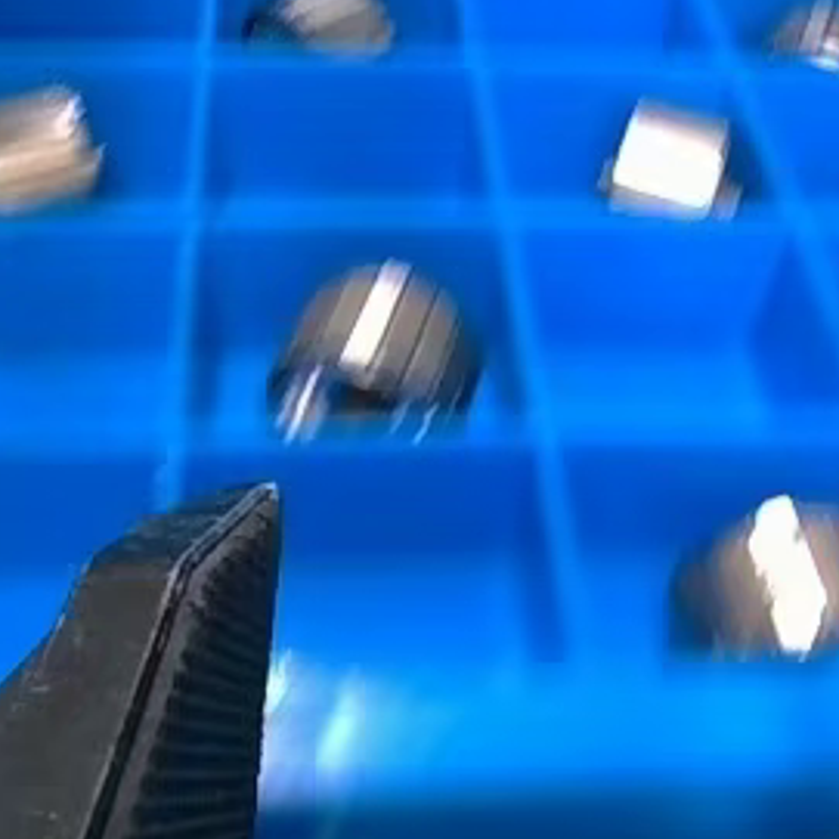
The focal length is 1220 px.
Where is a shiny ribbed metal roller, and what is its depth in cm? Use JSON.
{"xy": [379, 354], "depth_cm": 19.4}
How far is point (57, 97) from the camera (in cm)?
22.0
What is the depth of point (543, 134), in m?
0.241
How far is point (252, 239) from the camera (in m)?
0.203
